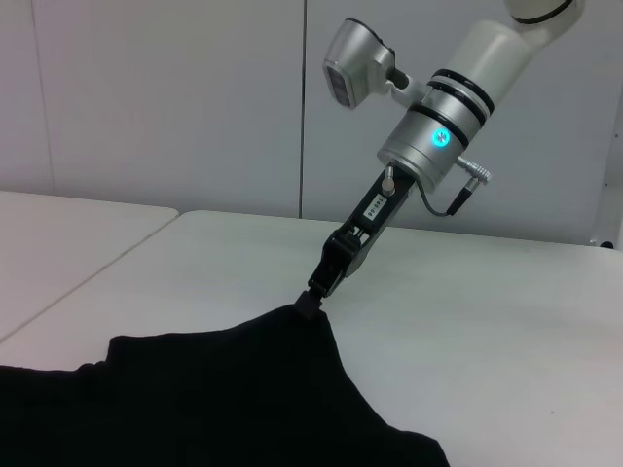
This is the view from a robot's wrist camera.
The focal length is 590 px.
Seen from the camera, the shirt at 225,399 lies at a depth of 39.6 cm.
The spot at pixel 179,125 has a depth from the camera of 78.6 cm.
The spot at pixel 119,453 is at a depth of 35.1 cm.
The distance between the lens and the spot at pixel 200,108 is 77.2 cm.
